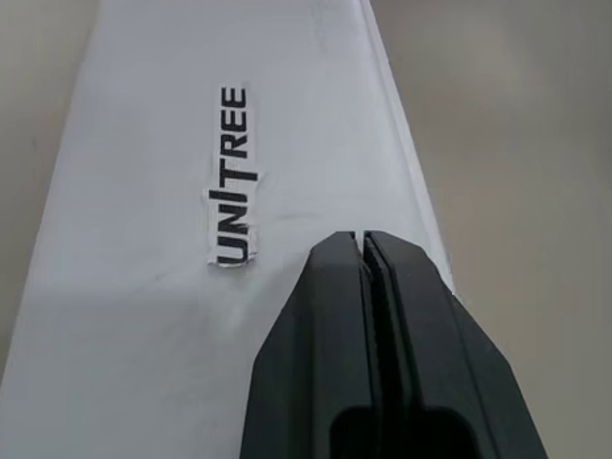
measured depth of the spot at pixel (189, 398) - 0.094 m.
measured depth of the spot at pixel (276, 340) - 0.072 m.
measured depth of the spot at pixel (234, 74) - 0.139 m.
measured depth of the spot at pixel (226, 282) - 0.105 m.
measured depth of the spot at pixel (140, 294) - 0.106 m.
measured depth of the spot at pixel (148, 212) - 0.117 m.
